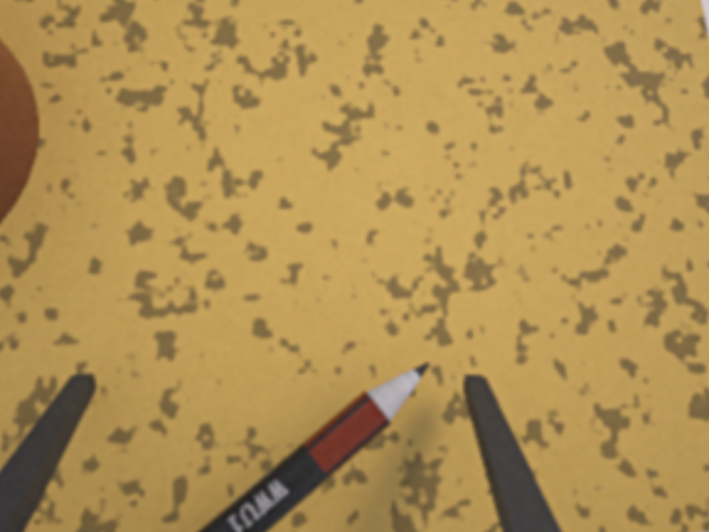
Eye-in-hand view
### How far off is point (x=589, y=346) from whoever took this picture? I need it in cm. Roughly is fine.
roughly 13 cm

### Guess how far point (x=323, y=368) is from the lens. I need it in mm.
roughly 120 mm

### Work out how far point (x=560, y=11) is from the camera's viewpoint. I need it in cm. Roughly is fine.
roughly 14 cm

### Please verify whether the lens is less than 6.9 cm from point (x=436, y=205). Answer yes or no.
no

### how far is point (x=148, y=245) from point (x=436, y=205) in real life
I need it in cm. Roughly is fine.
roughly 6 cm

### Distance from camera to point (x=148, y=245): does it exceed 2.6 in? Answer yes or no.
yes

